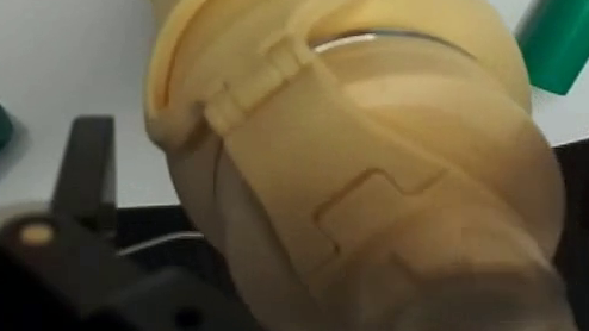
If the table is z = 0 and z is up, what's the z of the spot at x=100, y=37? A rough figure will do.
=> 0 centimetres.
